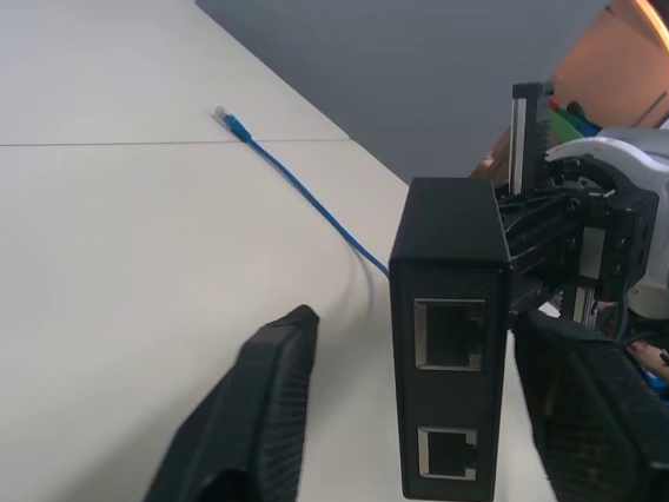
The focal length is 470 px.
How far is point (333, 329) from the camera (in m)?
0.293
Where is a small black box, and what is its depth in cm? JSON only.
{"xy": [451, 258], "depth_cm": 8.8}
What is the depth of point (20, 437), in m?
0.149
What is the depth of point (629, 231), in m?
0.156
